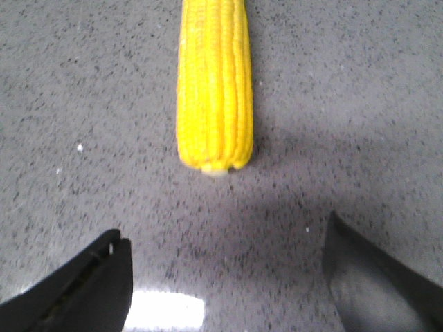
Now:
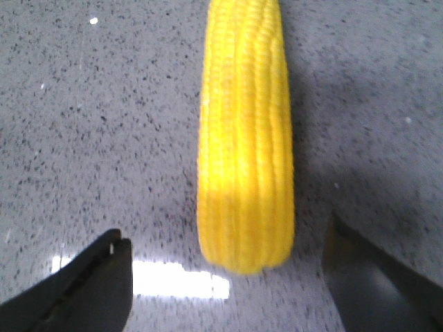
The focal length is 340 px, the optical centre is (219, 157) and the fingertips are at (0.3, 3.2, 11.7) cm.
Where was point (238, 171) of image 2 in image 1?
[209, 85]
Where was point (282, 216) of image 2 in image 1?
[243, 119]
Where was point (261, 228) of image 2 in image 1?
[227, 126]
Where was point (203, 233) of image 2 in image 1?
[182, 137]
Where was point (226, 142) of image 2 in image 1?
[199, 65]
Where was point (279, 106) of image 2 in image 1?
[239, 41]
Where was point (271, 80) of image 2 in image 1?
[234, 23]
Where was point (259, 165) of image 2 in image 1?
[224, 81]
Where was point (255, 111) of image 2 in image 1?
[221, 42]
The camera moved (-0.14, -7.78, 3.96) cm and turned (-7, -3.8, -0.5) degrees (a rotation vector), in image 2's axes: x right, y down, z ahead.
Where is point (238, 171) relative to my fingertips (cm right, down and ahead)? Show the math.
Same point in image 1: (209, 85)
Lens distortion: small
Without the rotation = (209, 85) rotated by (7, 3.8, 0.5) degrees = (232, 40)
Disparity in y = 40 - 171 = -131 px
Pixels from centre = 40 - 157 = -117 px
Depth = (focal length * move down - pixels from centre * move ahead) / disparity = (340 * (-7.78) - (-117) * 3.96) / (-131) = (-2645.2 - (-463.32)) / (-131) = -2181.88 / (-131) = 16.7 cm
Right of the camera = (x - centre x) * depth / focal length = (238 - 219) * 16.7 / 340 = 0.9 cm
Down from the camera = (y - centre y) * depth / focal length = (171 - 157) * 16.7 / 340 = 0.7 cm
Offset = (right, down, depth) - fingertips = (0.9, 0.7, 16.7) - (0.3, 3.2, 11.7) = (0.6, -2.5, 5.0) cm
Between the fingers? no
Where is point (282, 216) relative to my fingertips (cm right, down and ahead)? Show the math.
Same point in image 1: (243, 119)
Lens distortion: small
Without the rotation = (243, 119) rotated by (7, 3.8, 0.5) degrees = (267, 76)
Disparity in y = 76 - 216 = -140 px
Pixels from centre = 76 - 157 = -81 px
Depth = (focal length * move down - pixels from centre * move ahead) / disparity = (340 * (-7.78) - (-81) * 3.96) / (-140) = (-2645.2 - (-320.76)) / (-140) = -2324.44 / (-140) = 16.6 cm
Right of the camera = (x - centre x) * depth / focal length = (282 - 219) * 16.6 / 340 = 3.1 cm
Down from the camera = (y - centre y) * depth / focal length = (216 - 157) * 16.6 / 340 = 2.9 cm
Offset = (right, down, depth) - fingertips = (3.1, 2.9, 16.6) - (0.3, 3.2, 11.7) = (2.8, -0.3, 4.9) cm
Between the fingers? no
